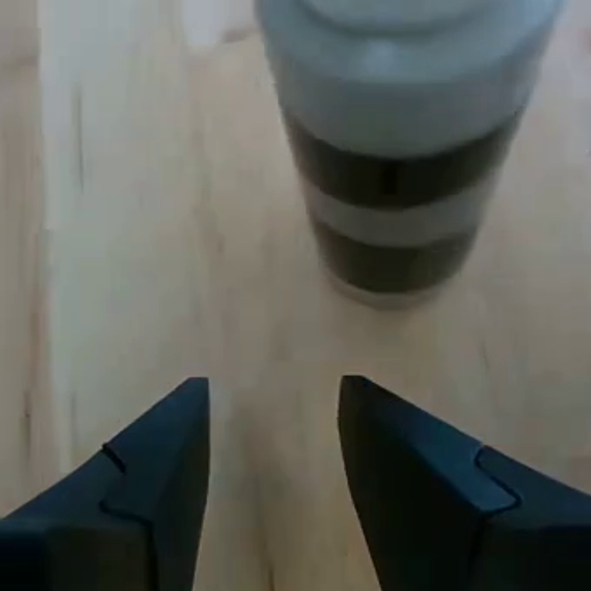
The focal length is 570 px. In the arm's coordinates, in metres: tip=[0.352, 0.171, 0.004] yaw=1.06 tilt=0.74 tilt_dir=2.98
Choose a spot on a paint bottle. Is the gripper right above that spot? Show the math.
Paint bottle: at (404, 72)
Spot straight below the gripper: (301, 413)
Gap right in the picture: about 0.026 m
Gap up in the picture: about 0.024 m
Picture right, in the arm's axes = (cos(yaw), sin(yaw)) = (cos(1.06), sin(1.06)) = (0.489, 0.872)
Picture up, in the arm's axes = (-sin(yaw), cos(yaw)) = (-0.872, 0.489)
Move = gap right * picture right + gap up * picture up = 0.026 * (0.489, 0.872) + 0.024 * (-0.872, 0.489) = (-0.008, 0.034) m
Target = tip + move = (0.352, 0.171) + (-0.008, 0.034) = (0.344, 0.205) m
Distance to move = sqrt((-0.008)^2 + 0.034^2) = 0.035 m
Lined up (within 0.02 m)? 0.035 >= 0.02, so no
